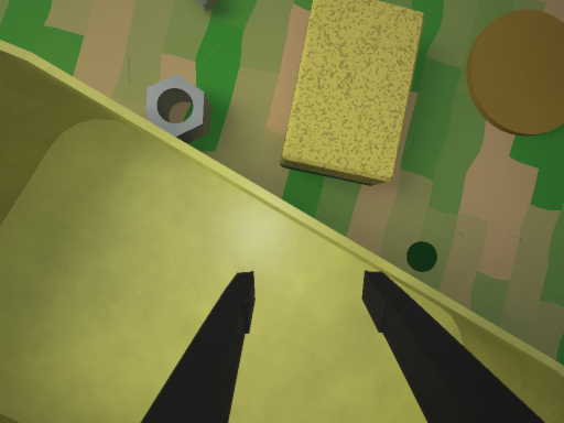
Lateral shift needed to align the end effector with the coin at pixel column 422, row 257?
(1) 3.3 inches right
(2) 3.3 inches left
1
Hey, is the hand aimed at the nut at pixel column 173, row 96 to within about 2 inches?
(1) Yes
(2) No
2
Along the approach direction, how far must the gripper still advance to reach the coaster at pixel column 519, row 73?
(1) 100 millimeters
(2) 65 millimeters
1
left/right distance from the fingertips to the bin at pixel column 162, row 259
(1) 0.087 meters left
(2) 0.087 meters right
1
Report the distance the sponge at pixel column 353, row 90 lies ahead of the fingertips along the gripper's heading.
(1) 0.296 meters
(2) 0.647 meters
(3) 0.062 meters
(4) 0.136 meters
3
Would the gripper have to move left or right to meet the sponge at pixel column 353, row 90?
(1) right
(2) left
1
